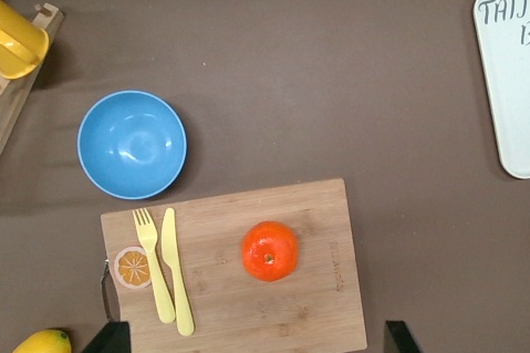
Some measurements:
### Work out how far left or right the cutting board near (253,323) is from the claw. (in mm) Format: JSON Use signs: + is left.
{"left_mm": 34}

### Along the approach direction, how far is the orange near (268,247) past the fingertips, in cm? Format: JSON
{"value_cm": 34.9}

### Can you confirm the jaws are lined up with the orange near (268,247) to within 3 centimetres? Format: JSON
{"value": false}

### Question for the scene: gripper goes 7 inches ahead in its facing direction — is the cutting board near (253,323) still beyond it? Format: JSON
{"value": true}

